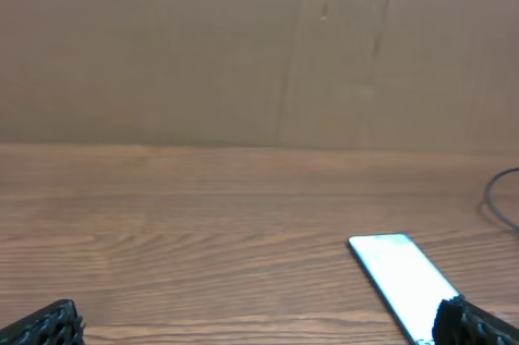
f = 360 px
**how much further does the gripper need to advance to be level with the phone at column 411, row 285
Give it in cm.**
I'd say 19.9cm.

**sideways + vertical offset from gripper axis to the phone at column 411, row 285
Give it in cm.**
You'd move 15.6cm to the right and 15.9cm down.

